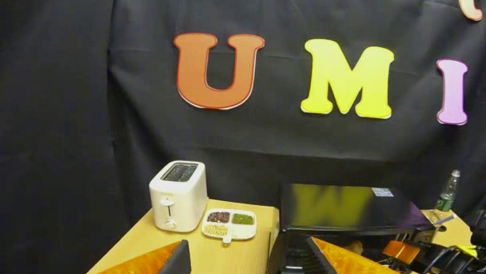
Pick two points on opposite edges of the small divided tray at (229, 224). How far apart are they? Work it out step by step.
Real size ≈ 14.4 cm
Edges: (201, 226), (256, 226)
Apparent size = 256 - 201 = 55 px
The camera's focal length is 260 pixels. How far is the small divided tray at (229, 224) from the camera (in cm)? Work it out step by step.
Depth = focal length * real size / apparent size = 260 * 14.4 / 55 = 68.1 cm
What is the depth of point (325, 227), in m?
0.400
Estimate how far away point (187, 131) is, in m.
0.835
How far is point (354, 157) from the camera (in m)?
0.825
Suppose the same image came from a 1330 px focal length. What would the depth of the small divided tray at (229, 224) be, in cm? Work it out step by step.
Depth = focal length * real size / apparent size = 1330 * 14.4 / 55 = 348.2 cm
